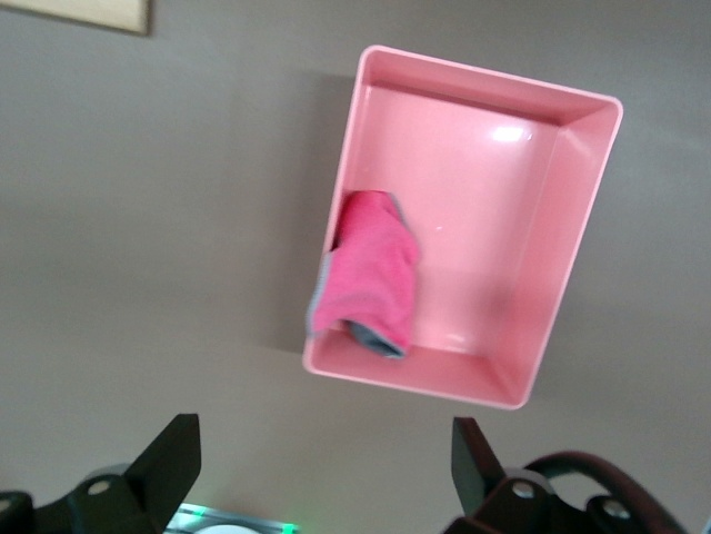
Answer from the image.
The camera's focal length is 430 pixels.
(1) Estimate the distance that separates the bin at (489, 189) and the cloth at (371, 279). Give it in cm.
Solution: 18.2 cm.
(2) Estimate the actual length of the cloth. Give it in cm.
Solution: 18.7 cm.
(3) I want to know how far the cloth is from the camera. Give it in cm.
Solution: 44.8 cm.
